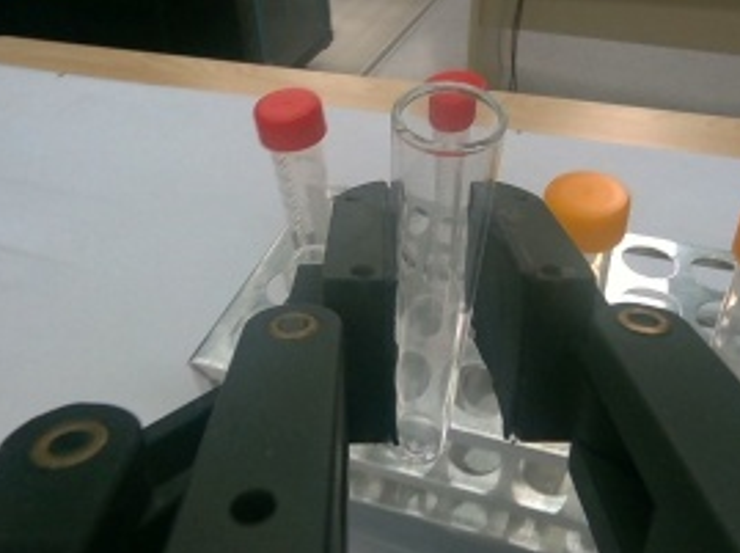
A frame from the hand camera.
(1) How much is the width of the red cap at (287,111)?
Solution: about 20 mm
(2) From the camera, how far is the red cap at (287,111)?
Solution: about 176 mm
